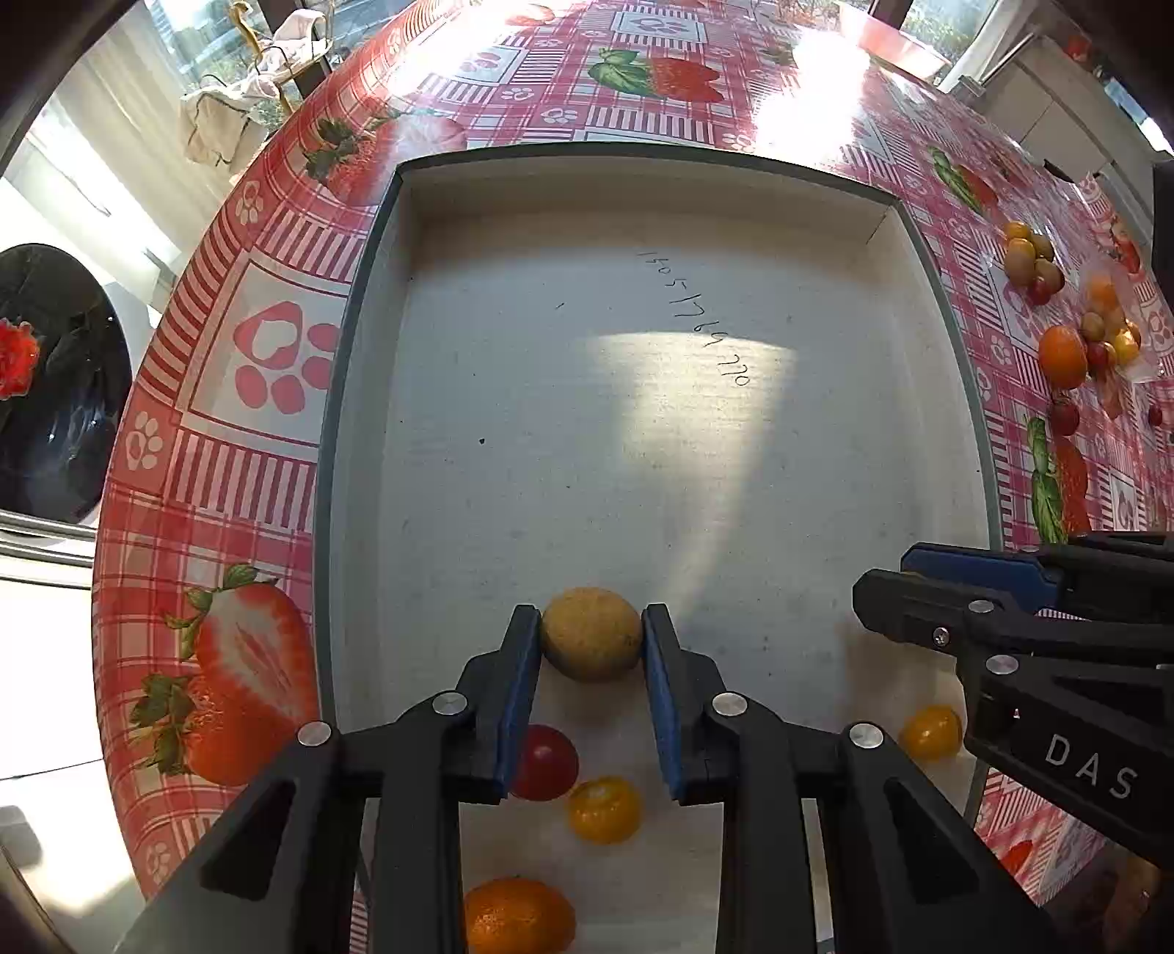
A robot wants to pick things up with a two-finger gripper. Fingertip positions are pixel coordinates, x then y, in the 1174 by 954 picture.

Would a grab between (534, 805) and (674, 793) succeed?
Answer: Yes

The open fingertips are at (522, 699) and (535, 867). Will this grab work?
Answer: No

